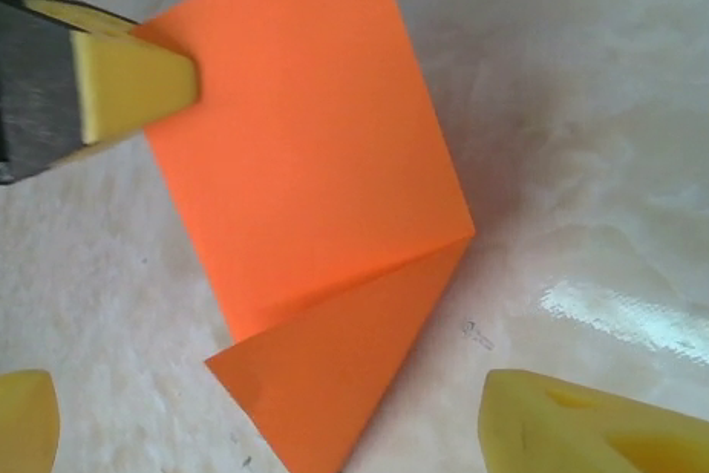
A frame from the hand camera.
Would moving the gripper 6cm in its pointing direction leave it still before the paper seen at <313, 150>?
=> Yes.
In this wrist-cam shot, is the paper seen at <313, 150> right of the fingers?
=> Yes.
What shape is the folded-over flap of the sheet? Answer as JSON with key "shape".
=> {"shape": "triangle"}
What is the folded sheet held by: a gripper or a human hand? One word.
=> Gripper
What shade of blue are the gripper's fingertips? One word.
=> Yellow
